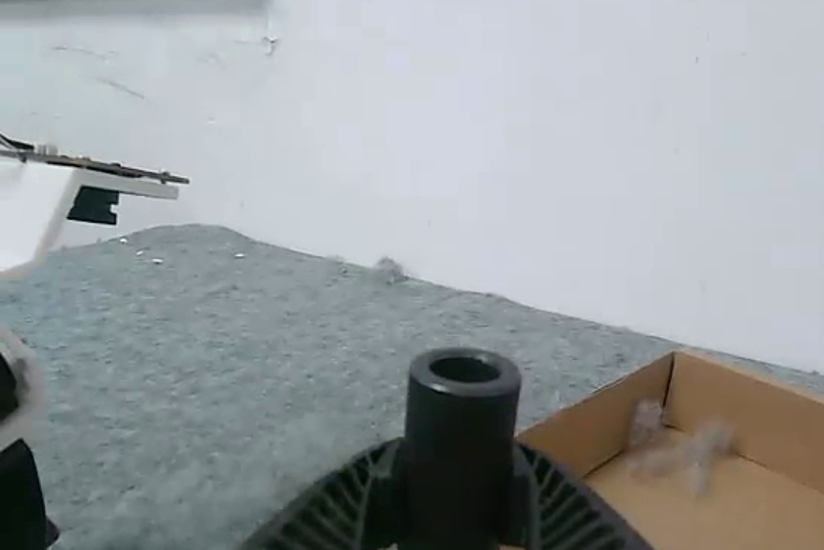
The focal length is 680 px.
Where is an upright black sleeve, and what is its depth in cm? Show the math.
Location: (463, 454)
Endpoints: (402, 458), (511, 466)
Size in the image = √((511 - 402)² + (466 - 458)²) = 109 px
Actual size ≈ 1.9 cm
Depth = focal length × actual size / size in the image = 680 × 1.9 / 109 = 11.9 cm
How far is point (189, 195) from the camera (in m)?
0.756
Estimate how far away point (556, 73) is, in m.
0.493
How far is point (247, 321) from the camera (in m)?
0.465
